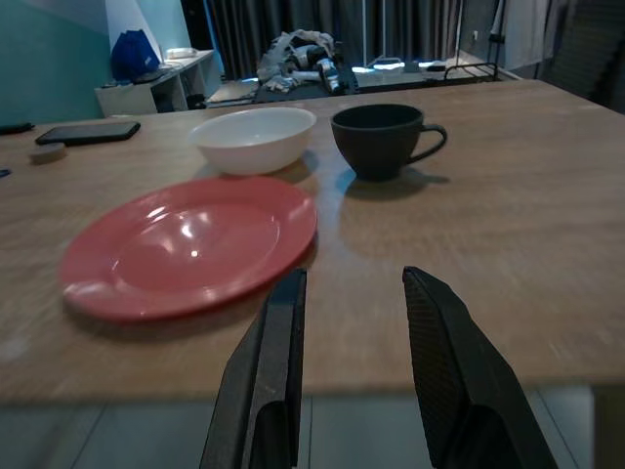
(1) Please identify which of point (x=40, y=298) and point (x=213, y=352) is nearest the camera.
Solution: point (x=213, y=352)
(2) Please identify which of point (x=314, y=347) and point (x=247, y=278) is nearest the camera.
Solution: point (x=314, y=347)
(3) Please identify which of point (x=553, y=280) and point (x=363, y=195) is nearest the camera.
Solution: point (x=553, y=280)
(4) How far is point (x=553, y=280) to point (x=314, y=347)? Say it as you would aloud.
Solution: sixteen centimetres
